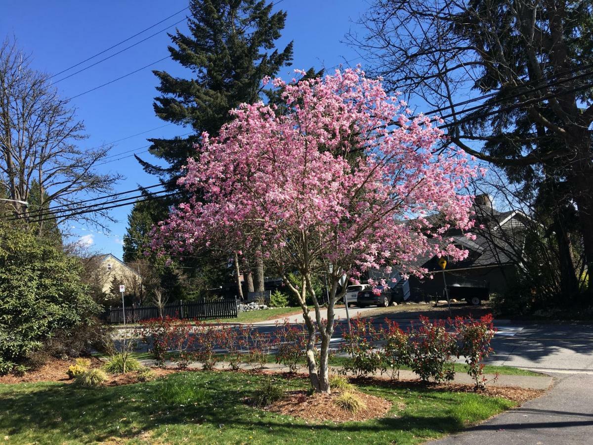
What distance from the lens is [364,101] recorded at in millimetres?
6957

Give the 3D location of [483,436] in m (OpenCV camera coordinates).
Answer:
(2.31, 2.64, 5.17)

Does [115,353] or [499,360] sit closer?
[499,360]

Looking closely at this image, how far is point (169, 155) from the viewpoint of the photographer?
26406 mm

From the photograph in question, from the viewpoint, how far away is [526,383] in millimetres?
7605

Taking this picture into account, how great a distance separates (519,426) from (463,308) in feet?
50.9

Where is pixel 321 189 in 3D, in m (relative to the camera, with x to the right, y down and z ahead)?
(0.38, -0.49, 6.22)

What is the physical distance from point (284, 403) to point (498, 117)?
569 inches

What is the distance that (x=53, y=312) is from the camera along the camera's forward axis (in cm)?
1124

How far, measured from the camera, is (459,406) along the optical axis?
6188mm

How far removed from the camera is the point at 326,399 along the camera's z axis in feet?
21.4

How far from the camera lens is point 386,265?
703 cm

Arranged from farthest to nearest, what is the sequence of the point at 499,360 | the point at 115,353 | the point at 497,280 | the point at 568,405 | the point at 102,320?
the point at 497,280 > the point at 102,320 > the point at 115,353 > the point at 499,360 > the point at 568,405

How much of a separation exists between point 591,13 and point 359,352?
1528cm

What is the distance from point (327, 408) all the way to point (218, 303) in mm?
20390

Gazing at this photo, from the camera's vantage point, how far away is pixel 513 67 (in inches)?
627

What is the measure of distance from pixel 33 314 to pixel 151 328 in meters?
3.04

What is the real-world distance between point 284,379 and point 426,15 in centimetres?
1129

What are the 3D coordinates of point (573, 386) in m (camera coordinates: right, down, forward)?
(4.81, 2.85, 7.27)

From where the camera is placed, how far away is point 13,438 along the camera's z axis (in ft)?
18.7

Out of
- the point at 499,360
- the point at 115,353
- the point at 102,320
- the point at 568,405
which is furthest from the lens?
the point at 102,320

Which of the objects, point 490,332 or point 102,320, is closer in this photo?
point 490,332
